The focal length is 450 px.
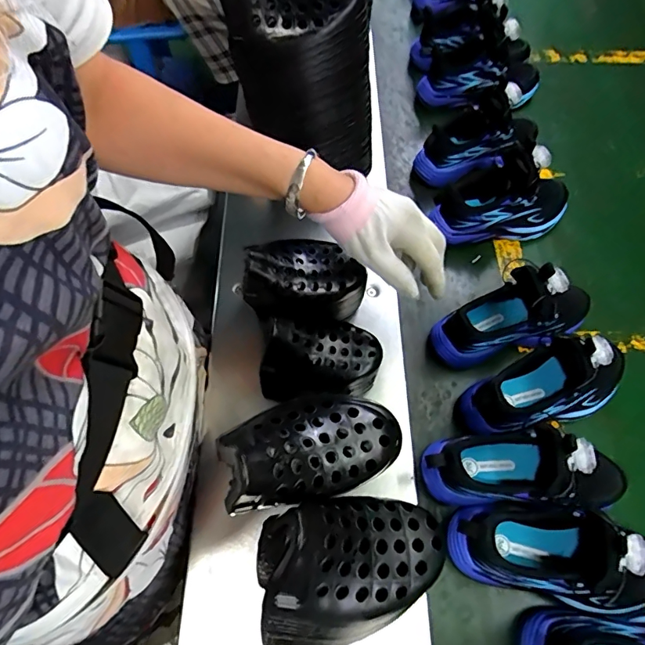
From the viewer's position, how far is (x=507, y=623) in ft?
1.500

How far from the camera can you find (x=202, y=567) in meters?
0.451

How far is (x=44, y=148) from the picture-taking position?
184mm

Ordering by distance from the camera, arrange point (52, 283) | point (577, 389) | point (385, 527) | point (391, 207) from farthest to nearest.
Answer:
point (577, 389)
point (391, 207)
point (385, 527)
point (52, 283)

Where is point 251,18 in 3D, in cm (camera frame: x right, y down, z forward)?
(-7.5, -32.1, 47.7)

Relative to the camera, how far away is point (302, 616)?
0.308 metres

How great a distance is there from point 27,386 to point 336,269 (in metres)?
0.323

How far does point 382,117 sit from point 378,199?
492 mm

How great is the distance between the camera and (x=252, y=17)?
47.9 centimetres

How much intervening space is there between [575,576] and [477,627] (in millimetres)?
119

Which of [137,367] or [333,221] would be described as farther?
[333,221]

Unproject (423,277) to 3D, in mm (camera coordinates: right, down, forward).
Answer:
(97, -43, 432)

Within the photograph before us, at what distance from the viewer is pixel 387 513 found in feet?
1.142

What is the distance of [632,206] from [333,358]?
0.602 metres

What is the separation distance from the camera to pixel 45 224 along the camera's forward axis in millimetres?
191

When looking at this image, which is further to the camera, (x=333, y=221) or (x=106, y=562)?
(x=333, y=221)

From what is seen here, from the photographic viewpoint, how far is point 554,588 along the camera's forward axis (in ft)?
1.399

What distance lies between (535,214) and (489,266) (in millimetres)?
94

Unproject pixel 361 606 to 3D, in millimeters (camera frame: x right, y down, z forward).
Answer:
(27, 199, 316)

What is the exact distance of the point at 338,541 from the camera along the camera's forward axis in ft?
1.020

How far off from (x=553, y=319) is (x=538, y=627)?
0.318 m

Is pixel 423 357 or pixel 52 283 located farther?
pixel 423 357

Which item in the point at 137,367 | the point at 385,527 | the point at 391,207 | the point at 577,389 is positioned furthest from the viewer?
the point at 577,389
